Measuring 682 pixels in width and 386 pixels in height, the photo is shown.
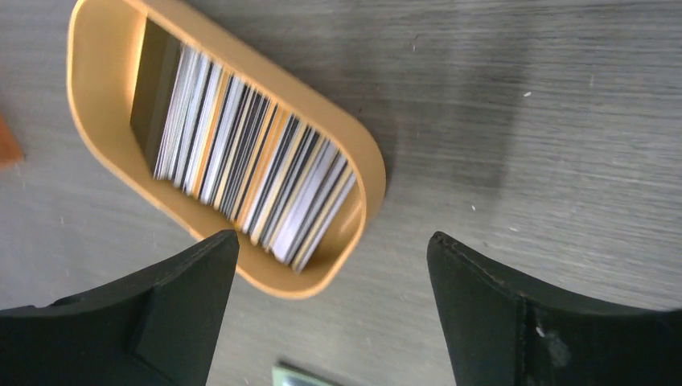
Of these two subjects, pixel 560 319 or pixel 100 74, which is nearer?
pixel 560 319

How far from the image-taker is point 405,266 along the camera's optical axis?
0.662 ft

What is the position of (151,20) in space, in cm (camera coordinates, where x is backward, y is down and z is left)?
(-19.2, -9.9, 10.3)

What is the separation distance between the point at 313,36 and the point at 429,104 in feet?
0.22

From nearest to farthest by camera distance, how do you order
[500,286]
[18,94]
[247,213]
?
[500,286] < [247,213] < [18,94]

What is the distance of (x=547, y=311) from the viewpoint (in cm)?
6.6

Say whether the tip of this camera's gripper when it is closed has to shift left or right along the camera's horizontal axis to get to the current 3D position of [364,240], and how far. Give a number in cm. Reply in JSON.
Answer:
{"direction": "right", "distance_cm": 1.9}

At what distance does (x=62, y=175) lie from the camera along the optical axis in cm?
31.2

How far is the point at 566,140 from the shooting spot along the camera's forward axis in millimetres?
148

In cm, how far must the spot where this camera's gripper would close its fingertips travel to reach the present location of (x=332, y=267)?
2.6

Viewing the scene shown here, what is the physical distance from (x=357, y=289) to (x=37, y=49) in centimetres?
30.0

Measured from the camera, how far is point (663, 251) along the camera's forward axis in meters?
0.15

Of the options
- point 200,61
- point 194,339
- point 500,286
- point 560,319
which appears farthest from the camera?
point 200,61

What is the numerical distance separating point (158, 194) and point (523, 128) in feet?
0.65

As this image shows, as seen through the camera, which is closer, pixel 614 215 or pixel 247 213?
pixel 614 215

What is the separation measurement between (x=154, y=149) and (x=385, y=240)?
0.15 meters

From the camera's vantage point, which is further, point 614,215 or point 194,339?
point 614,215

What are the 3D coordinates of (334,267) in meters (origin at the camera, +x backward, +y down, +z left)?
(-0.166, 0.033, 0.001)

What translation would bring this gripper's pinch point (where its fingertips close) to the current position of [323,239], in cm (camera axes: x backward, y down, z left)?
(-3.6, 0.4, 0.4)

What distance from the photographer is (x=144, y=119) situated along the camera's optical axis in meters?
0.21

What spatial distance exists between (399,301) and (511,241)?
0.08 meters

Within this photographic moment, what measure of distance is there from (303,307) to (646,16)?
233 mm

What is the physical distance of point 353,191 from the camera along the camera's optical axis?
170 mm

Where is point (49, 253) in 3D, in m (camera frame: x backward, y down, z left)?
(-0.375, 0.061, 0.313)

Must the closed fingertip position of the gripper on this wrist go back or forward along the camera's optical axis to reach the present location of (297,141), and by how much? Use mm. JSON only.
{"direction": "forward", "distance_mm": 20}

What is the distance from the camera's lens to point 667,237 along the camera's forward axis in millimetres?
146

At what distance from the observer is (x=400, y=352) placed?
0.743 ft
